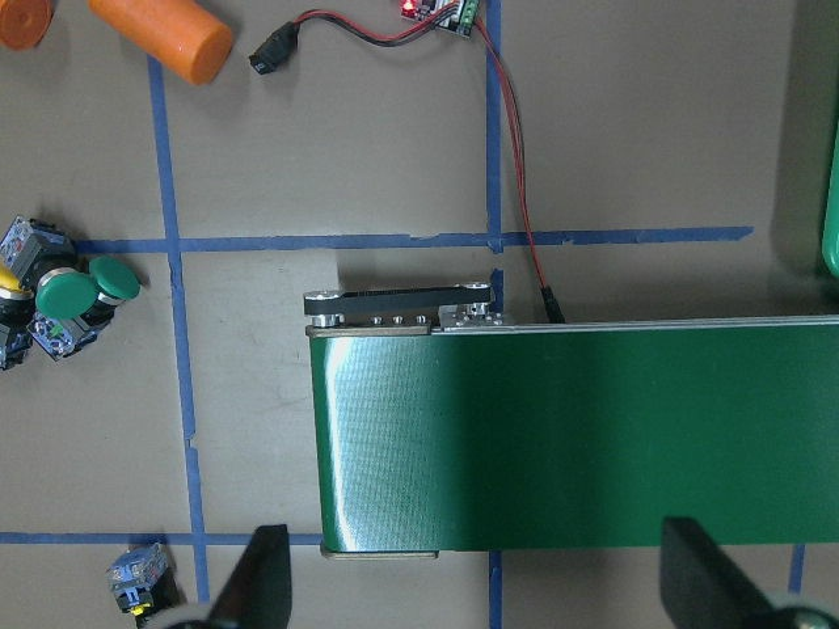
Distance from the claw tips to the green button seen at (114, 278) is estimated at 372 mm.
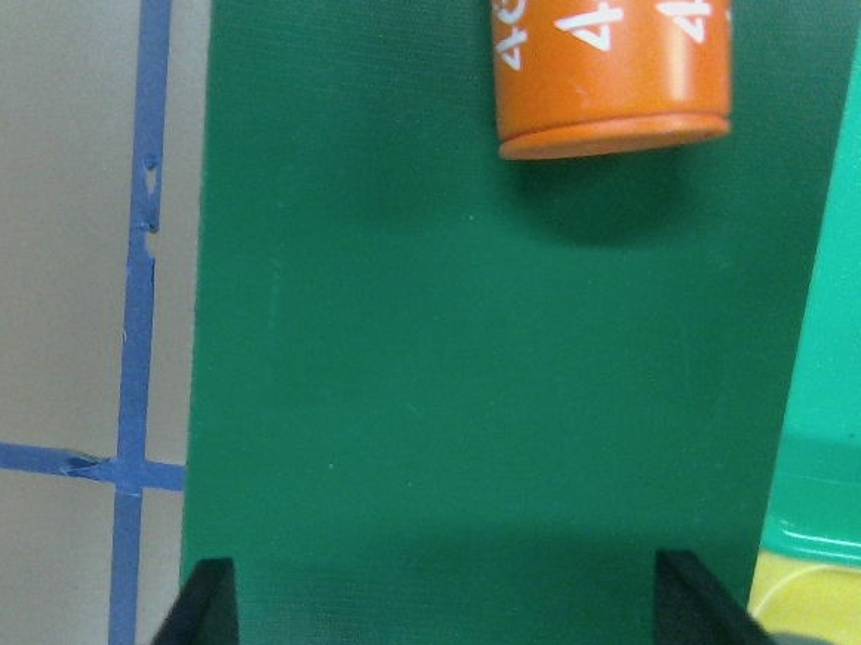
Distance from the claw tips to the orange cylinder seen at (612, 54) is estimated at 117 mm.
